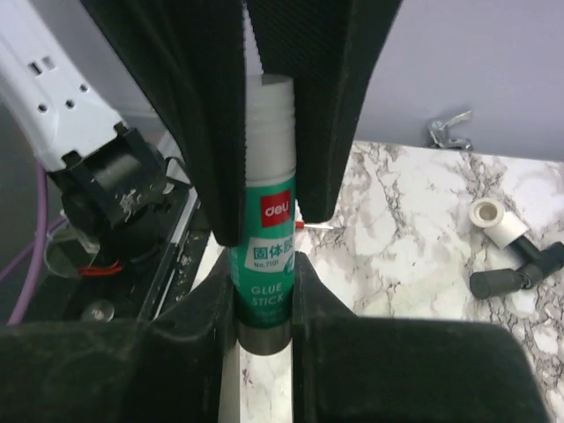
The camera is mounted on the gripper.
Prompt: What's the camera-distance offset of the spot at x=124, y=237 beyond the spot at x=170, y=118? Roughly is fine.
Response: approximately 11 inches

Prompt: Measure the straight-line distance from the spot at x=249, y=162 to the spot at x=124, y=237. Roughly is fine.
Response: approximately 13 inches

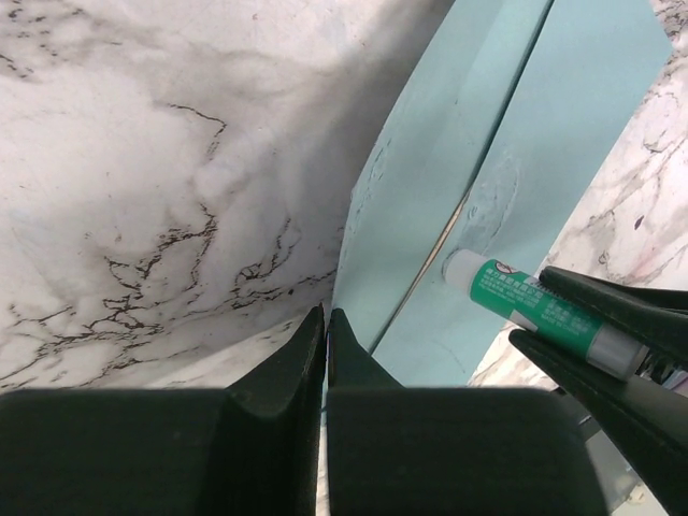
Prompt: What's the camera-distance offset of the spot at x=620, y=155 beyond the spot at x=47, y=196? Roughly is fine.
Response: approximately 5 inches

Prompt: Measure the straight-line distance from the spot at x=620, y=155 to the spot at x=47, y=196. Roughly is fine.
Response: approximately 10 inches

